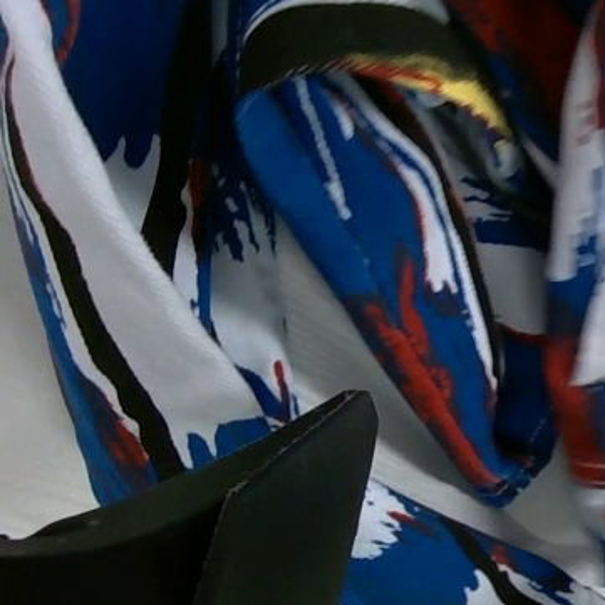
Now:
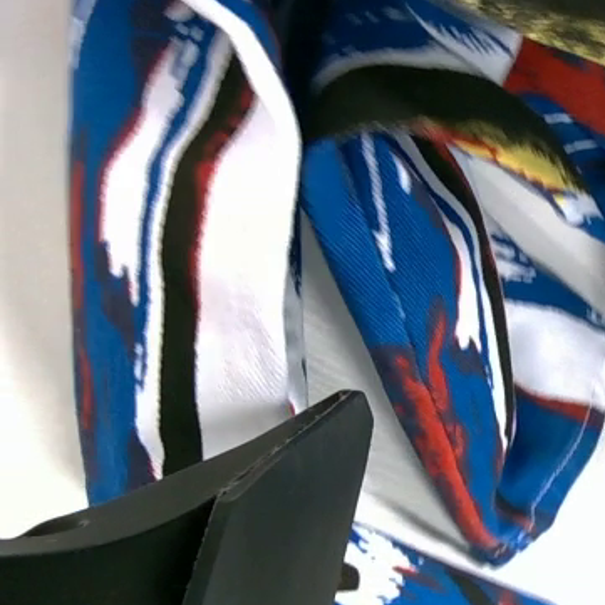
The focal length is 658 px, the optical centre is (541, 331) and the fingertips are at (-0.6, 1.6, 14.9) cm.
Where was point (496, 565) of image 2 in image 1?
[499, 504]
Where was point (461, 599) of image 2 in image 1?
[456, 547]
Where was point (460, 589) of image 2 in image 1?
[454, 537]
